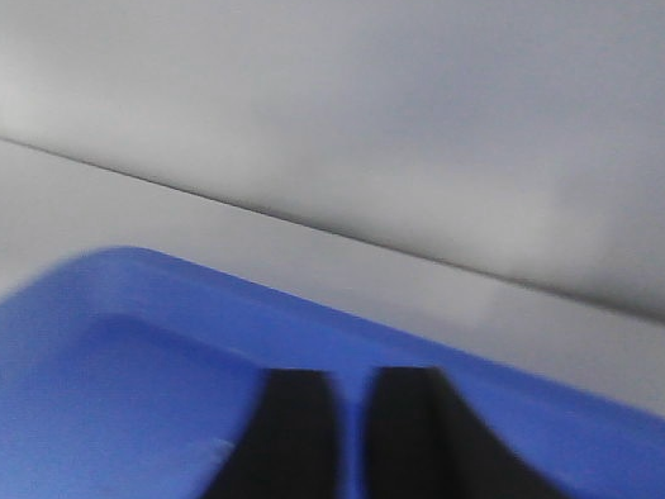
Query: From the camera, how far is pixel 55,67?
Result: The depth is 474 mm.
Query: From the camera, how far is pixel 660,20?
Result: The depth is 274 mm.
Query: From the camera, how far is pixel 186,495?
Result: The depth is 257 mm.
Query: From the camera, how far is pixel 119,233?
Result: The depth is 435 mm.
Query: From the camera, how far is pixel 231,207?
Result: The depth is 458 mm.
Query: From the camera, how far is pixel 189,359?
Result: The depth is 319 mm.
